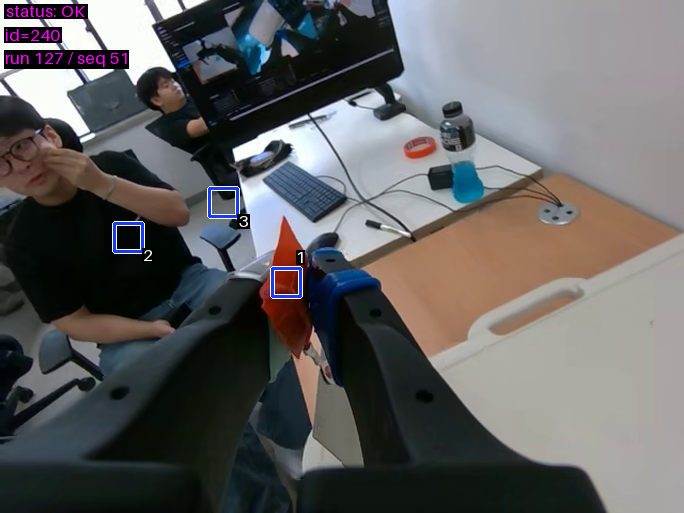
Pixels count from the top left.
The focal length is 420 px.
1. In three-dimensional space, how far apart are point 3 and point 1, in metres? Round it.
The distance is about 3.13 m.
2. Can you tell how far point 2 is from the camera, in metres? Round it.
1.19 m.
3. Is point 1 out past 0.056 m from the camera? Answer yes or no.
yes
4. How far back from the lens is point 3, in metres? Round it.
It's 3.08 m away.
